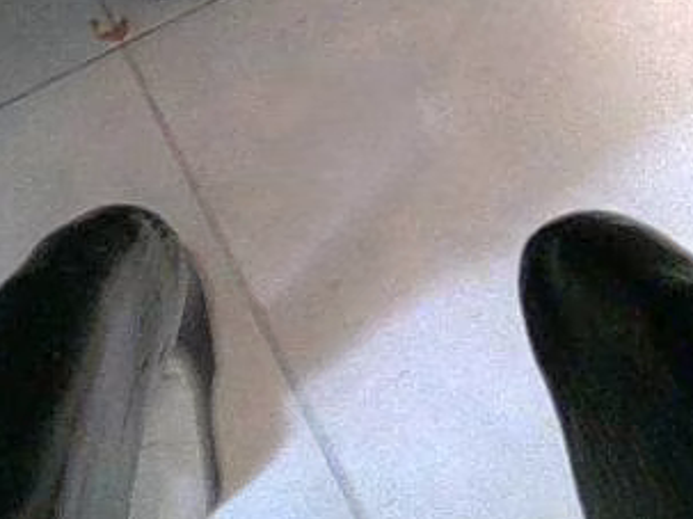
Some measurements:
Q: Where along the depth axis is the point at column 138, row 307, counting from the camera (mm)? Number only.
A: 86
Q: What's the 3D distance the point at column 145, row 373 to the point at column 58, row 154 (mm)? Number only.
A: 574
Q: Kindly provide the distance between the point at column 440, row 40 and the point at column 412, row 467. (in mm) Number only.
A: 302
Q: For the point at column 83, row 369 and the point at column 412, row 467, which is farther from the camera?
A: point at column 412, row 467
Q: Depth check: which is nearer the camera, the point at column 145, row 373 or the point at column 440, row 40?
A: point at column 145, row 373
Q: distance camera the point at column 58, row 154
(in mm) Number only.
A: 629
